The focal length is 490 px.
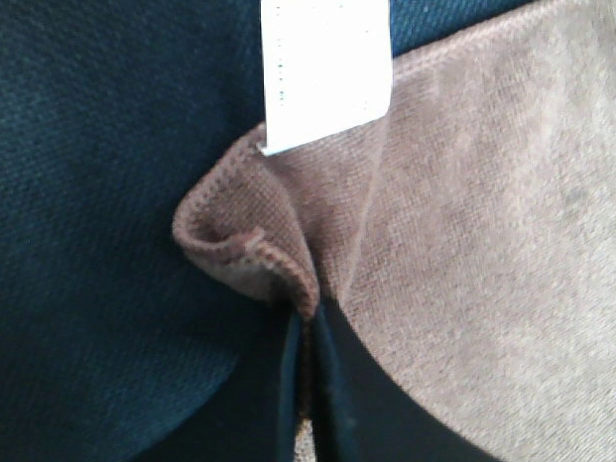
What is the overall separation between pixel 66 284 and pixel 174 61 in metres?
0.052

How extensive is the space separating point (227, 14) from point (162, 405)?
0.090 metres

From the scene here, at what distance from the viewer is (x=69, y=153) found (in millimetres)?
100

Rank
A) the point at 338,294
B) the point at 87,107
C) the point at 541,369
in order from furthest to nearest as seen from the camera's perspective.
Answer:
the point at 541,369
the point at 338,294
the point at 87,107

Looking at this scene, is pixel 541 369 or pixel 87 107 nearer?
pixel 87 107

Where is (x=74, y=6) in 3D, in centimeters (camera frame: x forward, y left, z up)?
(9.5, 4.6, 4.4)

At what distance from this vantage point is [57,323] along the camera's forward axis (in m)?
0.107

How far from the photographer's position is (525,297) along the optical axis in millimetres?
146

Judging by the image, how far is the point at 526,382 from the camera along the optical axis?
152 mm

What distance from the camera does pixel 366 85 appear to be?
11.5cm

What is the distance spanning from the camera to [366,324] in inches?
5.10

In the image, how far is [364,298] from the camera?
0.128 meters

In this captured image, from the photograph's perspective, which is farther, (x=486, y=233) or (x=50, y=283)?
(x=486, y=233)

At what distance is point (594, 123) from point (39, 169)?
14.5 cm

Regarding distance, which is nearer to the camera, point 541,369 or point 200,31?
point 200,31

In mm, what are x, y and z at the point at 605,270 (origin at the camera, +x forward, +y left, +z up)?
(154, -92, -12)

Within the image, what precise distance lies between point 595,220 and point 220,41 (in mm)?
121

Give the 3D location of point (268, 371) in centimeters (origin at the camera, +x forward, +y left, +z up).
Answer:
(8.5, 0.7, -2.4)

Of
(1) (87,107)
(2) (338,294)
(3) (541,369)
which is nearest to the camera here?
(1) (87,107)

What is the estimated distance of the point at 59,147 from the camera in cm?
9.9

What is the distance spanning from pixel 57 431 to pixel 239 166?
0.072m

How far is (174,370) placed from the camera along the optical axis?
0.116 m

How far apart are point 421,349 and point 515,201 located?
0.161 feet
